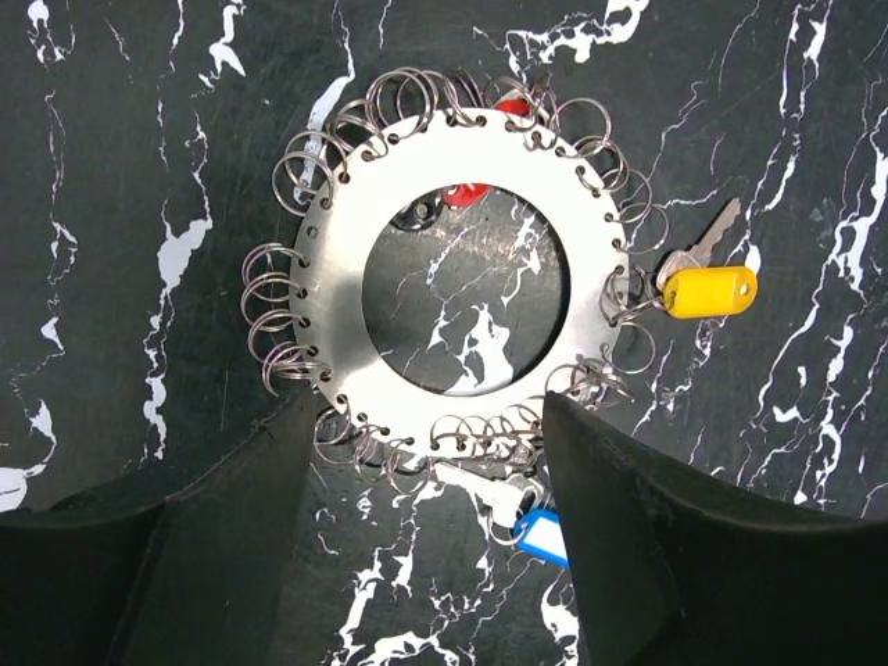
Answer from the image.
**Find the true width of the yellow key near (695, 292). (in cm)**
About 2.2 cm.

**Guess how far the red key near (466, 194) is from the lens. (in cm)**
About 21.1 cm.

